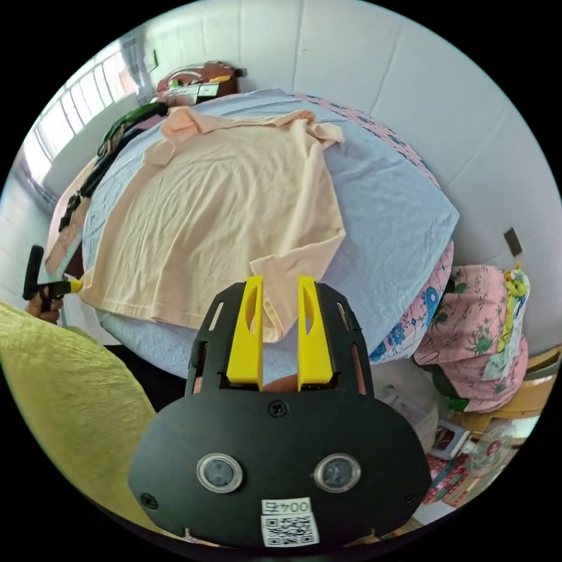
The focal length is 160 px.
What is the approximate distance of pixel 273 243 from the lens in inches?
10.94

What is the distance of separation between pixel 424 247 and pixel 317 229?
0.956 feet

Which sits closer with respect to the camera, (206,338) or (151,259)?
(206,338)

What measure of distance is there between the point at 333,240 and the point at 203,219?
255 millimetres

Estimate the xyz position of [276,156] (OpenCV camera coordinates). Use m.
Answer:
(-0.016, -0.337, 0.349)

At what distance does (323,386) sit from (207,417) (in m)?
0.05

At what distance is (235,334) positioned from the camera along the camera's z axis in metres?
0.08

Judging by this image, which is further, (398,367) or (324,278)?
(398,367)

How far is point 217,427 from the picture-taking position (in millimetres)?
38

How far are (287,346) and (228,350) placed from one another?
18.6 cm

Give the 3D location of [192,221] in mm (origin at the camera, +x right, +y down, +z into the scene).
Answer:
(-181, -130, 287)

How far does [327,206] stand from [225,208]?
0.21m

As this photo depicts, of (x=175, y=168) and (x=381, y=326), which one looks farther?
(x=175, y=168)

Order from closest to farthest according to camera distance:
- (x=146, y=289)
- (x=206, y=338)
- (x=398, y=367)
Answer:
(x=206, y=338)
(x=146, y=289)
(x=398, y=367)

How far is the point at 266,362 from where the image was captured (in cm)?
23.4

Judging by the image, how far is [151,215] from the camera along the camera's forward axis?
295 millimetres

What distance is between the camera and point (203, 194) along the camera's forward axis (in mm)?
308

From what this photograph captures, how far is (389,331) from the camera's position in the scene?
0.25m

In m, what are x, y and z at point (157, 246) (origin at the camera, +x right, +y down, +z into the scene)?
(-0.258, -0.082, 0.276)

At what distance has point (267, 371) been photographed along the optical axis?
0.758 feet

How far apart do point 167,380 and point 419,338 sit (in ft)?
1.70

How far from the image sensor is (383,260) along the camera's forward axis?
0.948 feet

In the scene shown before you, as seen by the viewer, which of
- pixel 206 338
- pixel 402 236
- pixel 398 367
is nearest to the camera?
pixel 206 338
